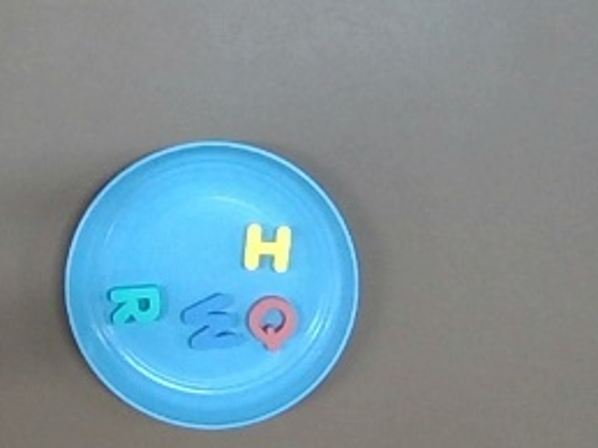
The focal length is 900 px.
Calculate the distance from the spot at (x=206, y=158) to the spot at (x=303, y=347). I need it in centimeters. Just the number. 14.8
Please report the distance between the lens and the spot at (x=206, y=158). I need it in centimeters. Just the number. 59.9
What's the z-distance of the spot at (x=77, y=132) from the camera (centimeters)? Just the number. 59.7
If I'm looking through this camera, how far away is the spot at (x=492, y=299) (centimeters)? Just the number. 65.1
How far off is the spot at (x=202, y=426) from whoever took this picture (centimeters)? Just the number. 61.7
